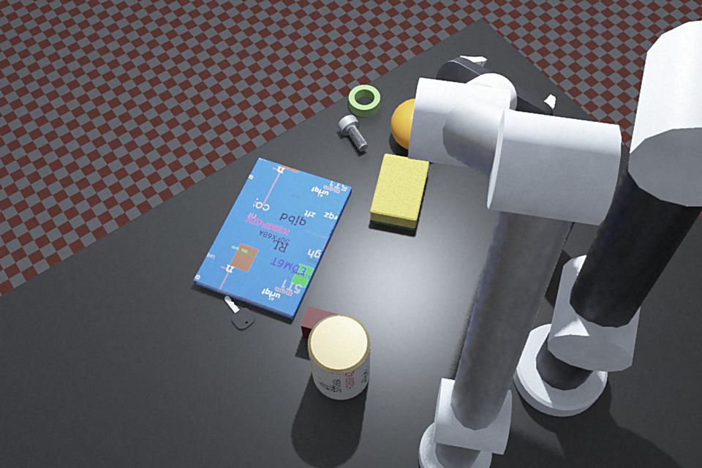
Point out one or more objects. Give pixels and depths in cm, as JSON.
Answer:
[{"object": "can", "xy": [339, 356], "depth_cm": 89.4}, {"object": "sponge", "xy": [399, 192], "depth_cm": 109.3}]

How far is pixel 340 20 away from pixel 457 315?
154.3cm

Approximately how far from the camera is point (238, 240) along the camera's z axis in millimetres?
1079

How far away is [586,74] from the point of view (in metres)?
2.246

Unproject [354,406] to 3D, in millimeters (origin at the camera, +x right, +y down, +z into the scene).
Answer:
(4, 220, 976)

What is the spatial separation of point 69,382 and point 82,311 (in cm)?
9.9

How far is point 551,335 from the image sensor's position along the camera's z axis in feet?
2.633

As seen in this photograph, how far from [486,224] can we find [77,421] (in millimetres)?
611

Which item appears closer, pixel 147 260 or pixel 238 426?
pixel 238 426

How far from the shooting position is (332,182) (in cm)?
112.4

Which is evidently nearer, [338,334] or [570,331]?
[570,331]

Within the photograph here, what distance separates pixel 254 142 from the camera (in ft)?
7.040

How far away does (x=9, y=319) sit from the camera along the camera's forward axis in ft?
3.418

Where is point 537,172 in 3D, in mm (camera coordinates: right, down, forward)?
(113, -37, 464)

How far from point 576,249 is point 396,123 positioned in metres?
0.314

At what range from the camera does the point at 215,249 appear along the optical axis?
3.520ft

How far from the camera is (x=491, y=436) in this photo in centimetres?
75.1

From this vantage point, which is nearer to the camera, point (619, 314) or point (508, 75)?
point (619, 314)
